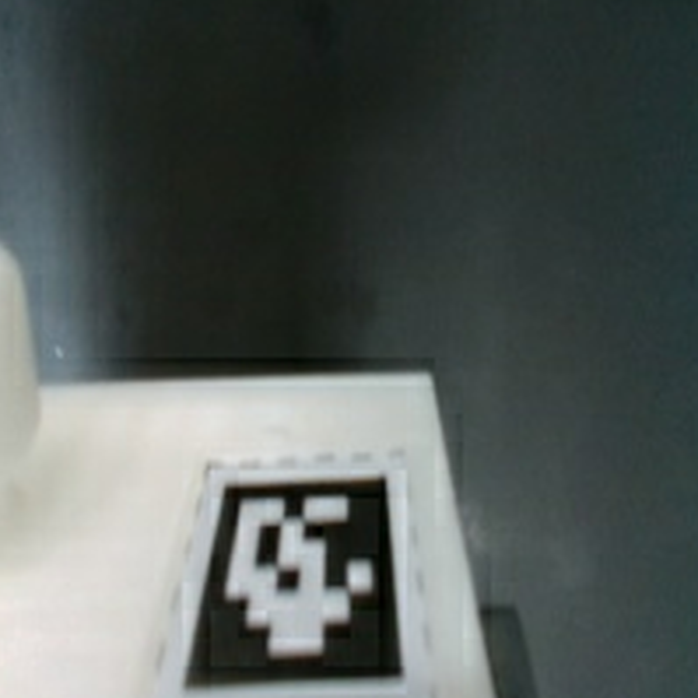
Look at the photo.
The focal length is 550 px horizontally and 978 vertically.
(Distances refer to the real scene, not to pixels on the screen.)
**Question:** If I drew a straight line from pixel <271, 68> to pixel <142, 36>, how long would it be?
**Answer:** Straight line: 2.9 cm.

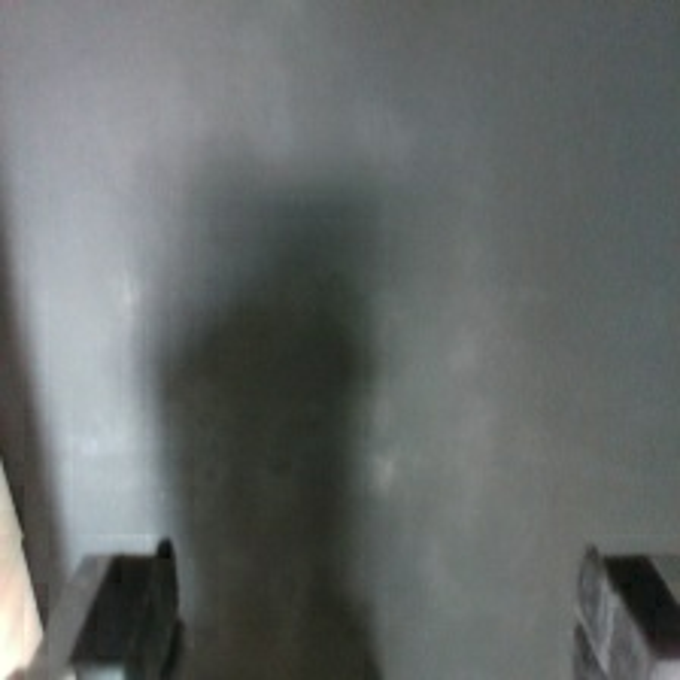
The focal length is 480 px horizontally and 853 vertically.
**Question:** If I drew a straight line from pixel <620, 432> to pixel <171, 311>, how long would it be?
**Answer:** Straight line: 14.9 cm.

